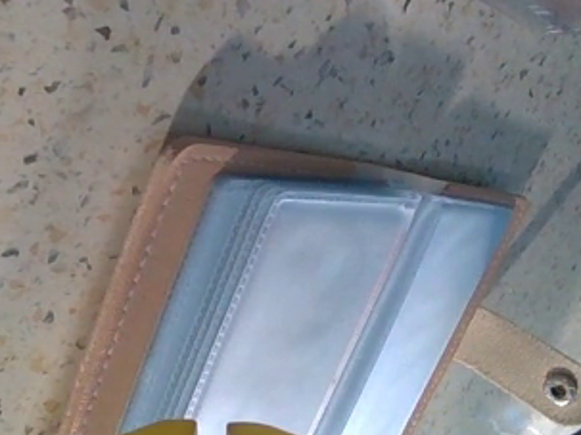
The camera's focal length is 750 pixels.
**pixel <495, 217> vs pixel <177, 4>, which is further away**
pixel <495, 217>

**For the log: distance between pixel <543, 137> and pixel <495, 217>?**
approximately 4.3 cm

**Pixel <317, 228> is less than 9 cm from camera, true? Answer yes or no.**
no

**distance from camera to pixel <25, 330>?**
approximately 12.1 cm

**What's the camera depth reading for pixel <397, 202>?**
approximately 17.0 cm

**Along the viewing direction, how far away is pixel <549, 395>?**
approximately 25.6 cm

